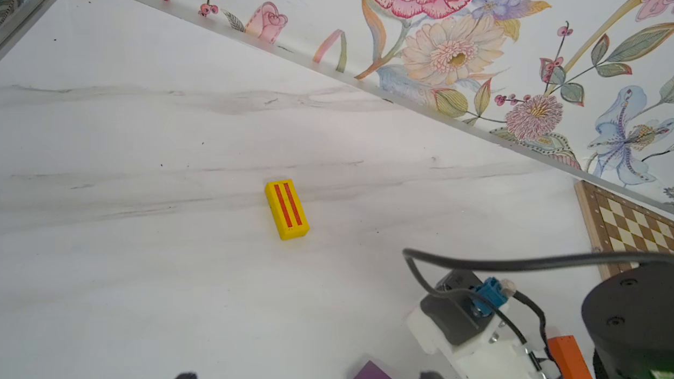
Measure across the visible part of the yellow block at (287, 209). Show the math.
Actual size ≈ 5.8 cm
Edges: (277, 181), (297, 237)
Size in pixels = √((297 - 277)² + (237 - 181)²) = 59 px
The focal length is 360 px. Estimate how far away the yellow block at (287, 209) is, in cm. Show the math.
Distance from the camera = focal length · actual size / size in pixels = 360 · 5.8 / 59 = 35.4 cm
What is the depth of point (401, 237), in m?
0.417
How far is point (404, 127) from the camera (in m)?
0.517
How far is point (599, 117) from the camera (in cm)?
59.2
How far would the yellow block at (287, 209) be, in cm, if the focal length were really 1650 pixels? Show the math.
Distance from the camera = focal length · actual size / size in pixels = 1650 · 5.8 / 59 = 162.2 cm
